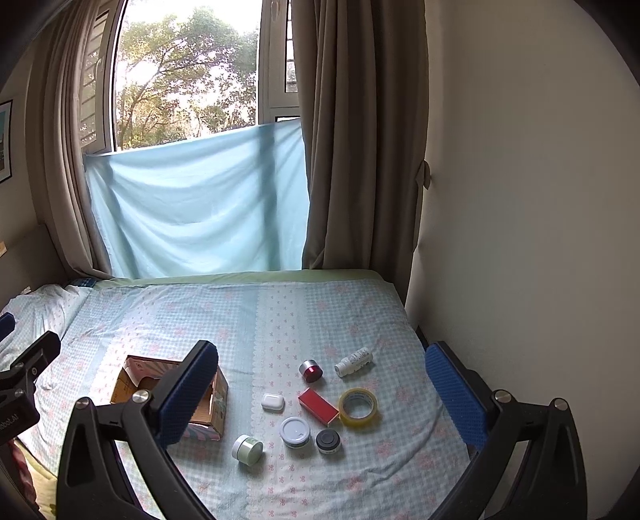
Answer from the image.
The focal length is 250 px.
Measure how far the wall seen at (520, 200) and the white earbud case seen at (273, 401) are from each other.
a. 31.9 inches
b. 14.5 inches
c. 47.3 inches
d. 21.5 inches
a
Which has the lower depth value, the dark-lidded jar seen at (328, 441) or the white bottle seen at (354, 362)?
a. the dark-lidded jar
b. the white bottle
a
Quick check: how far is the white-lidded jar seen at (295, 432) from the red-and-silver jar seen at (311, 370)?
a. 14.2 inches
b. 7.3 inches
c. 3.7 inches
b
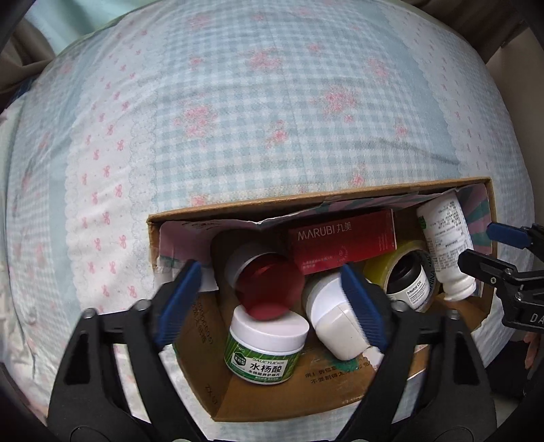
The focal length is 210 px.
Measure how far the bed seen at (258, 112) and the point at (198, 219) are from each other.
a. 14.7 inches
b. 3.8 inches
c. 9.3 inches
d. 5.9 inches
d
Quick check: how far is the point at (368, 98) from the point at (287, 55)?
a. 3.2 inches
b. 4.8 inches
b
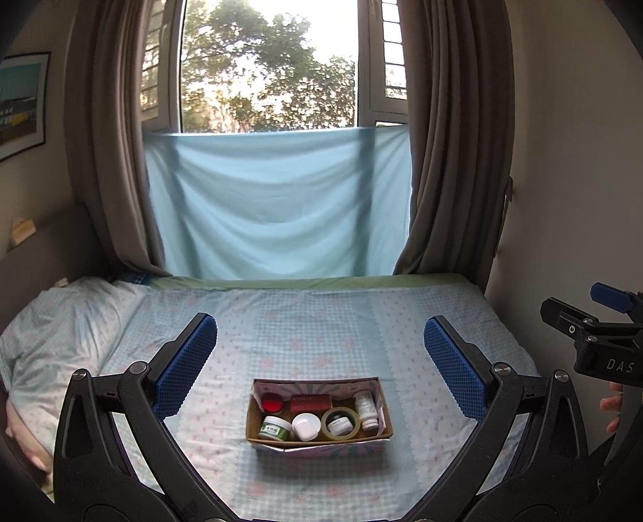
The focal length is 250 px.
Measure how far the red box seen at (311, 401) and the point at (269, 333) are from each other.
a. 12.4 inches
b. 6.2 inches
a
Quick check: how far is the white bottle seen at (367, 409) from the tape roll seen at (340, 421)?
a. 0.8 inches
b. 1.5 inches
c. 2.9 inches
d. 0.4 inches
c
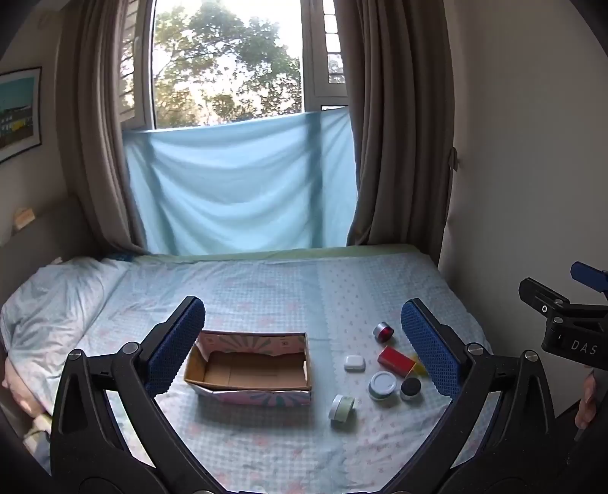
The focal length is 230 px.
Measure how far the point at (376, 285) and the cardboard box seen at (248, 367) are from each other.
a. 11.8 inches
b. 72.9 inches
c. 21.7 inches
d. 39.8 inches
c
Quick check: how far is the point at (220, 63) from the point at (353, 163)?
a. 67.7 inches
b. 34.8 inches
b
